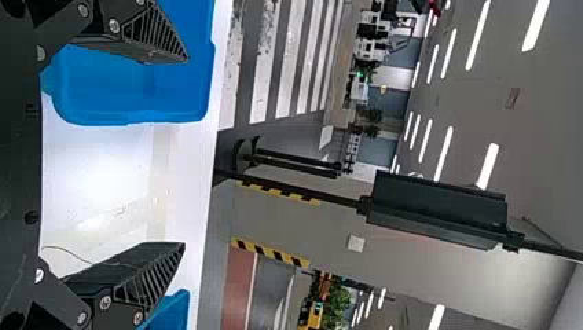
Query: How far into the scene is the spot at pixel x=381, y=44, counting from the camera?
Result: ~9.17 m.
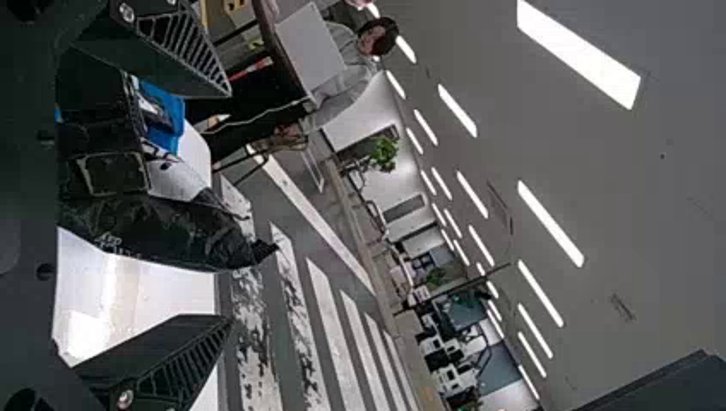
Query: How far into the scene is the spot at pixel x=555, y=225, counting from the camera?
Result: ~4.32 m.
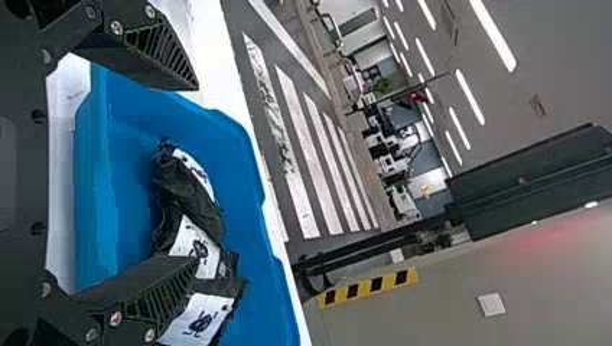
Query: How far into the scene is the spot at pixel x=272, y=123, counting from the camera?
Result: ~3.08 m.
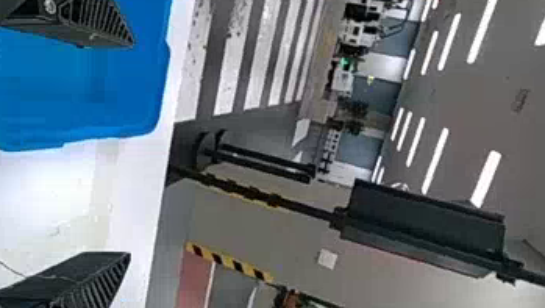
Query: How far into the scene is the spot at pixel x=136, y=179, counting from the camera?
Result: ~0.58 m.
